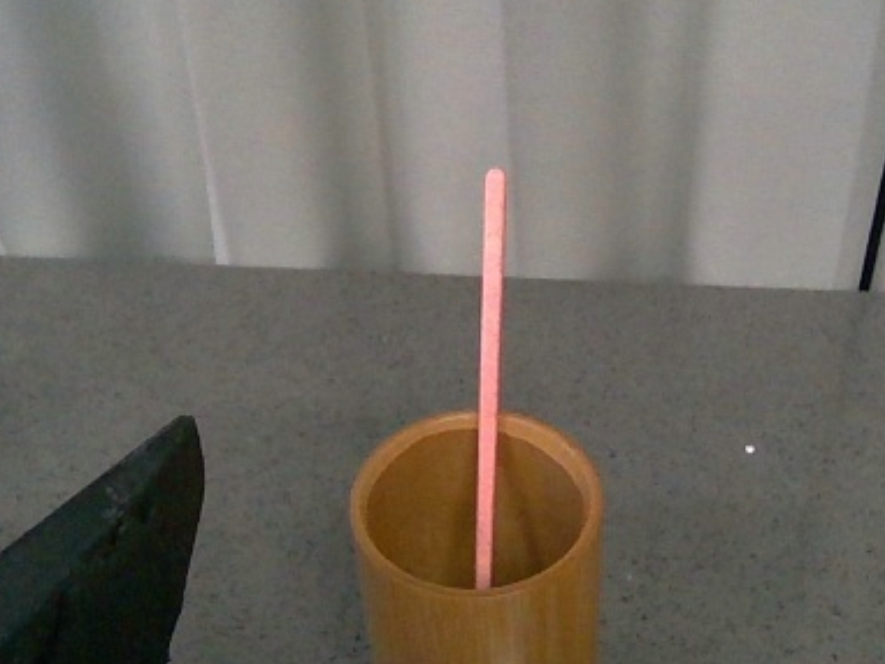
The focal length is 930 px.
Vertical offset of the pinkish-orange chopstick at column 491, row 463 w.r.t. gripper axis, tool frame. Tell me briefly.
Approximately 158 mm down.

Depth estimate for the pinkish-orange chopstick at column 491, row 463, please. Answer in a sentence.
The depth is 320 mm.

